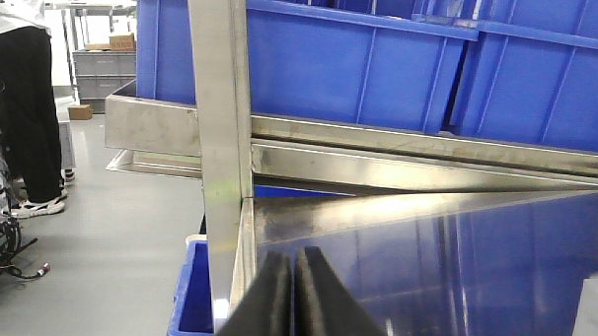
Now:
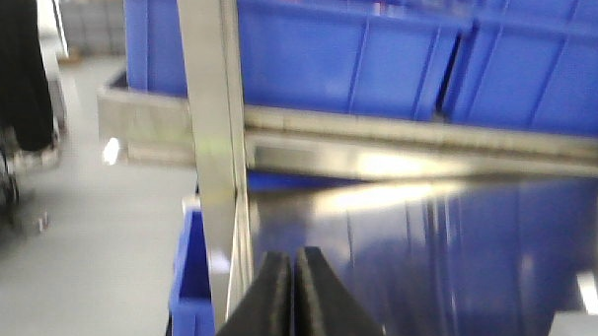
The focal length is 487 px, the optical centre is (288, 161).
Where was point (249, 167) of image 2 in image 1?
[255, 174]
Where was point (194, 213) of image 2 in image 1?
[198, 244]
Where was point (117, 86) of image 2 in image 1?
[126, 95]
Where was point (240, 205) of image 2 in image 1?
[245, 209]
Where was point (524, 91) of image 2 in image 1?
[533, 104]
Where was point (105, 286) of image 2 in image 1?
[102, 330]
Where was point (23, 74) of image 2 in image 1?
[34, 118]
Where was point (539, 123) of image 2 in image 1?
[549, 138]
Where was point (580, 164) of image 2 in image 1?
[595, 177]
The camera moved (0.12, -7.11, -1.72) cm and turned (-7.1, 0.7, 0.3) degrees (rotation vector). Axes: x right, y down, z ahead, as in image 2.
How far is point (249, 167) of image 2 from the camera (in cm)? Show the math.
In image 1: (255, 174)
Lens distortion: small
Without the rotation = (255, 174) rotated by (7.1, -0.7, -0.3) degrees = (249, 114)
Disparity in y = 114 - 167 = -53 px
Pixels from centre = 114 - 161 = -47 px
Depth = (focal length × move down - pixels from centre × move ahead) / disparity = (487 × (-7.11) - (-47) × (-1.72)) / (-53) = (-3462.57 - 80.84) / (-53) = -3543.41 / (-53) = 66.9 cm
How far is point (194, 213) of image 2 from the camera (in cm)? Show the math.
In image 1: (198, 244)
Lens distortion: small
Without the rotation = (198, 244) rotated by (7.1, -0.7, -0.3) degrees = (193, 183)
Disparity in y = 183 - 213 = -30 px
Pixels from centre = 183 - 161 = 22 px
Depth = (focal length × move down - pixels from centre × move ahead) / disparity = (487 × (-7.11) - 22 × (-1.72)) / (-30) = (-3462.57 - (-37.84)) / (-30) = -3424.73 / (-30) = 114.2 cm
